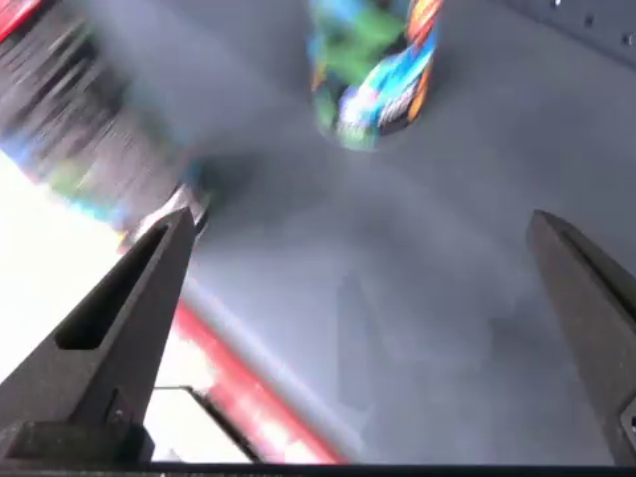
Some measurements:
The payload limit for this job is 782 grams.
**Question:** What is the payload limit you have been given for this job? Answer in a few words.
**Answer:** 782 grams

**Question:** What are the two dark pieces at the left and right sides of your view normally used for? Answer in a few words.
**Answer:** Gripping and holding objects

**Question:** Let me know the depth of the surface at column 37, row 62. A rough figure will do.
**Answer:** Approximately 121 millimetres

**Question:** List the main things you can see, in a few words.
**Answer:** Gripper jaws, grey surface, multicoloured items, red edge strip

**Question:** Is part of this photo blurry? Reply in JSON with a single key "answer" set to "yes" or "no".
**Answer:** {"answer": "yes"}

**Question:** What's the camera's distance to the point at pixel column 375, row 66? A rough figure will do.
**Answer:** Approximately 200 millimetres

